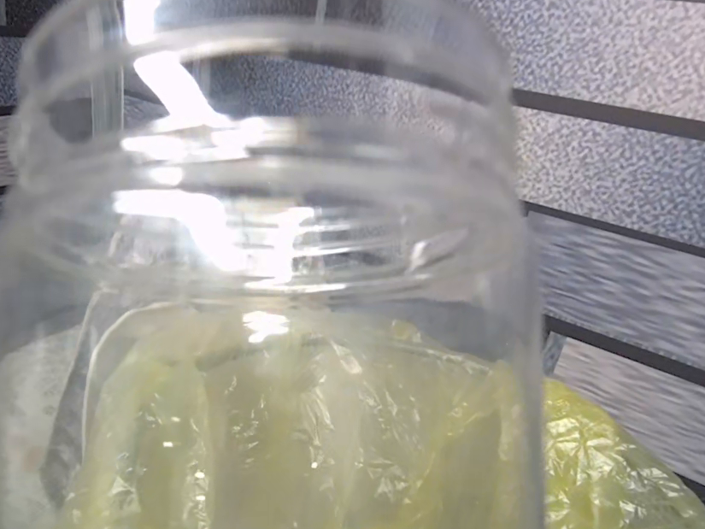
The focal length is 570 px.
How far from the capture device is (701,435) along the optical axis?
56.4 cm

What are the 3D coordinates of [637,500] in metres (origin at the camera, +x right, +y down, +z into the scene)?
(0.121, 0.098, 0.268)

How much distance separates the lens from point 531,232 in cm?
59.0

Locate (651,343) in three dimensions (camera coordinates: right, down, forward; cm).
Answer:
(25.9, 7.1, 56.7)

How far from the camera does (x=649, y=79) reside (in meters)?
0.53

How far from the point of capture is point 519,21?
1.835ft

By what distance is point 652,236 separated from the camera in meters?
0.55

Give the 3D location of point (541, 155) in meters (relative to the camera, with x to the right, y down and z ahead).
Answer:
(0.162, -0.088, 0.574)

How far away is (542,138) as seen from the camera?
57.1 cm

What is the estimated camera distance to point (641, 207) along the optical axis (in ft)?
1.80

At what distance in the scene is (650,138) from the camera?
538 millimetres

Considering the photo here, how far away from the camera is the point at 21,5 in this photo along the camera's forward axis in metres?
0.67
